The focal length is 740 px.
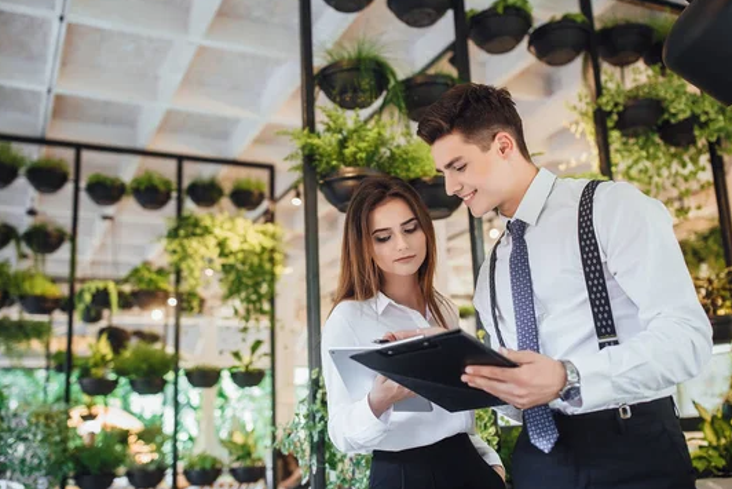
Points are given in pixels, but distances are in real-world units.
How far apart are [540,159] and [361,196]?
5638mm

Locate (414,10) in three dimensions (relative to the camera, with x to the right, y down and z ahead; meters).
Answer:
(0.24, -1.17, 3.71)

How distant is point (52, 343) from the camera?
13314 mm

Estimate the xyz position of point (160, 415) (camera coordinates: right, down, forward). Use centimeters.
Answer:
(-235, 195, 837)

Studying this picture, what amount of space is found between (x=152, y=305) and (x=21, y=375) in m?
8.48

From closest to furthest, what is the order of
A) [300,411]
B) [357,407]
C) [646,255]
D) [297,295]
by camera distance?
[646,255]
[357,407]
[300,411]
[297,295]

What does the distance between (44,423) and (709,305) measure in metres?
4.69

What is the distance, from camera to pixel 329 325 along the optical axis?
2029mm

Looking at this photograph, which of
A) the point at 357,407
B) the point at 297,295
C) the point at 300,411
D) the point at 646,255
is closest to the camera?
the point at 646,255

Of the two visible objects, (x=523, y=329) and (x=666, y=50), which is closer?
(x=523, y=329)

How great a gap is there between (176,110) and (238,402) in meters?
3.12

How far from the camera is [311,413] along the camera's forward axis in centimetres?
315

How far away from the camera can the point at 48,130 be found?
658cm

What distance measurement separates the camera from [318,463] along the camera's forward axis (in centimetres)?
310

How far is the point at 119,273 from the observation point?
38.8 feet

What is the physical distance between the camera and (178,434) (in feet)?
20.4

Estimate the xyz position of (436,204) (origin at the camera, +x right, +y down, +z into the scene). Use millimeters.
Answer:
(341, -192, 3553)

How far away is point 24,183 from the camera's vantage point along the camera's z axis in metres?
7.96

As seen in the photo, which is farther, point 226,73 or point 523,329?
point 226,73

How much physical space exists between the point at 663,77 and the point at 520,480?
3.78 metres

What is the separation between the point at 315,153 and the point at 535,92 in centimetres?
316

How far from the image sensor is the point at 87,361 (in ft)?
22.3

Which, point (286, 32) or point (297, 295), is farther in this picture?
point (297, 295)
